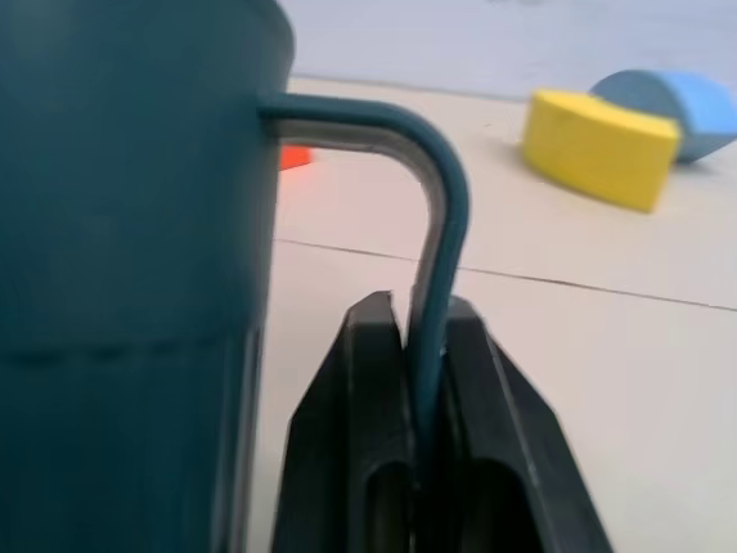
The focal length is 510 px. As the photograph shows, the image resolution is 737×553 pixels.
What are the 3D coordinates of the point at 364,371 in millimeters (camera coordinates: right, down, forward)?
(0, 12, 66)

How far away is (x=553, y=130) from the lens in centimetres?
34.4

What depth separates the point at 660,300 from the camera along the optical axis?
224 millimetres

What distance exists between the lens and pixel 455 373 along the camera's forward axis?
0.213 ft

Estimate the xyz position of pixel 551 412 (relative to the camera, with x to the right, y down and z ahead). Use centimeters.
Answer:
(2.4, 1.8, 6.5)

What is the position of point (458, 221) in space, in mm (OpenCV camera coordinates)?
(11, -7, 63)

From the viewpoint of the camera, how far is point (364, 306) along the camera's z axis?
3.25 inches

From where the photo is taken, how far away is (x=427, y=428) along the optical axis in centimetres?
6.3

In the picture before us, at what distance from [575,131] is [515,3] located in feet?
1.016

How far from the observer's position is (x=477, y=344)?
71 millimetres

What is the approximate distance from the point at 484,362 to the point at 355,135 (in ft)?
0.113

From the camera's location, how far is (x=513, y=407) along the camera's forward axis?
0.063 meters

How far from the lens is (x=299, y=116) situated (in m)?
0.066

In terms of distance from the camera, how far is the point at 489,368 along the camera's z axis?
67 mm

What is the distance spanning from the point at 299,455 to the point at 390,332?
22mm
